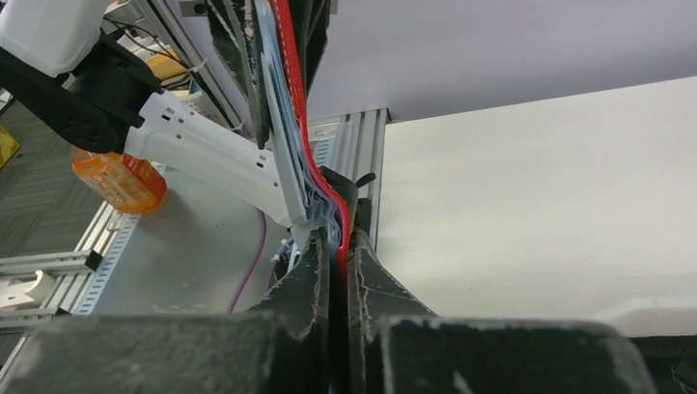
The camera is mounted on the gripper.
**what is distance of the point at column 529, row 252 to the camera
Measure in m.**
0.512 meters, roughly.

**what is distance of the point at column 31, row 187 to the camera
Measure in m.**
2.546 meters, roughly.

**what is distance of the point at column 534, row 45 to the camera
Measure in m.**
0.638 meters, roughly.

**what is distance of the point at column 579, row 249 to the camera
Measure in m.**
0.494 meters, roughly.

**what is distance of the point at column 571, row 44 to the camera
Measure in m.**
0.629 meters, roughly.

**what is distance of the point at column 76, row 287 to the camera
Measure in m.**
0.711 meters, roughly.

